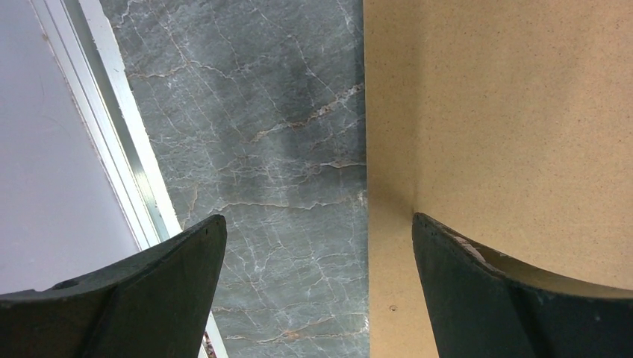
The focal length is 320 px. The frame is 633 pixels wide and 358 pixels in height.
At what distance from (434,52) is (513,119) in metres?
0.043

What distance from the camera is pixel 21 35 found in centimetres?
18.4

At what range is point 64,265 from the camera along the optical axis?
20.6 cm

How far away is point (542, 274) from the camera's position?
7.9cm

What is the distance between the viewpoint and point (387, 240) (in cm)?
16.4

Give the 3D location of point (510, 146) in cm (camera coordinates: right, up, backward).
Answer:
(7.9, 1.4, -13.4)

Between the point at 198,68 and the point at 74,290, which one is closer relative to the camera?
the point at 74,290

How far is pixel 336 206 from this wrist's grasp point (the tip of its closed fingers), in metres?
0.017

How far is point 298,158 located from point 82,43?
0.412 ft

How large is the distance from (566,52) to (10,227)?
0.911 ft

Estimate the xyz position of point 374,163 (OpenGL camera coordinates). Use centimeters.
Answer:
(2.4, 0.7, -14.6)

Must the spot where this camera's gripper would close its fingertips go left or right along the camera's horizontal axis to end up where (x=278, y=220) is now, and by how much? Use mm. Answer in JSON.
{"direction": "left", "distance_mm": 21}

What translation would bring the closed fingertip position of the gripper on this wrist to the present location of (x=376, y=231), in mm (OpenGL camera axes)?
(30, -7, -13)

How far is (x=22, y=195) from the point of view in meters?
0.183

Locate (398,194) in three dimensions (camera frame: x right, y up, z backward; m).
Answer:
(0.036, -0.007, -0.151)

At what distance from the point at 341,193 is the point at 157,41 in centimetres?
10.7

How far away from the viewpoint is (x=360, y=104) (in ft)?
0.452

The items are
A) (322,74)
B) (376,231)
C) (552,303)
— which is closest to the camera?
(552,303)

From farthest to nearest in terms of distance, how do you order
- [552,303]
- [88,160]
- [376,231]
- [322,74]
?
1. [88,160]
2. [376,231]
3. [322,74]
4. [552,303]

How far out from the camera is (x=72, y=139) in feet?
0.694

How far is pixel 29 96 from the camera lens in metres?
0.187

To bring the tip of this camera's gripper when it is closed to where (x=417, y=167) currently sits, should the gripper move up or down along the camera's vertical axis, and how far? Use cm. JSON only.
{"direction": "up", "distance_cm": 2.4}

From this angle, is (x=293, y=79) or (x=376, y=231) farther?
(x=376, y=231)

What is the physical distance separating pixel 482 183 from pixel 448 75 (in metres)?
0.051

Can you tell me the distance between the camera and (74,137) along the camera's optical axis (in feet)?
0.699

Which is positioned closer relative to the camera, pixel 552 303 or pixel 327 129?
pixel 552 303

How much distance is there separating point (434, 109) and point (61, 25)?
20.6 cm
